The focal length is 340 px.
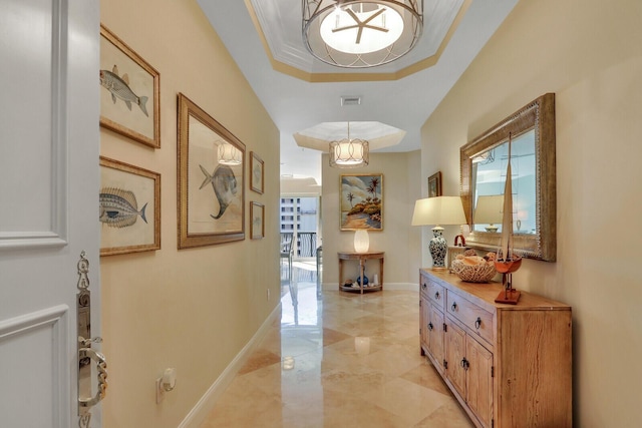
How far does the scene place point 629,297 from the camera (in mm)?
1314

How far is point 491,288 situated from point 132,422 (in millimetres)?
2076

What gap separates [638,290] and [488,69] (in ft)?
6.26

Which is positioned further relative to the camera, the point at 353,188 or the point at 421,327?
the point at 353,188

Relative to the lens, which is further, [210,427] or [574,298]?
[210,427]

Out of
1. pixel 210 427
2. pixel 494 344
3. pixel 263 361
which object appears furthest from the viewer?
pixel 263 361

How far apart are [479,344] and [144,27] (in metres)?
2.32

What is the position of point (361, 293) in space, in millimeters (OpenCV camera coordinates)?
(715, 1395, 5953)

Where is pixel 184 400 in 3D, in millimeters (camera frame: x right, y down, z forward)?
(-775, 1056, 1914)

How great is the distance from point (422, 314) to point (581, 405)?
63.0 inches

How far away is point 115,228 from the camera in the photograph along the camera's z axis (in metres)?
1.33

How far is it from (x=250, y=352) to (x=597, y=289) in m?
2.71

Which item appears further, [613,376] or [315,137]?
[315,137]

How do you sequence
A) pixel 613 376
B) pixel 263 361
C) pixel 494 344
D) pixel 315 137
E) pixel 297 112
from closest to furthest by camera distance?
pixel 613 376 < pixel 494 344 < pixel 263 361 < pixel 297 112 < pixel 315 137

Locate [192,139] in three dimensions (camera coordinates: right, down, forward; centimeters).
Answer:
(-77, -44, 203)

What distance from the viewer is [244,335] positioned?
3.06 meters

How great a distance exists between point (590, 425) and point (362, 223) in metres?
4.98

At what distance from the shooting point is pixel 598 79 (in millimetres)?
1484

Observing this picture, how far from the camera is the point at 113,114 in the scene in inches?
51.4

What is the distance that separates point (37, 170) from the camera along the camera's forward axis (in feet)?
2.24

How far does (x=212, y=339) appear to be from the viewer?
7.67 feet

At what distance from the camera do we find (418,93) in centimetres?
358

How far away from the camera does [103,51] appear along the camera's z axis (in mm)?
1246
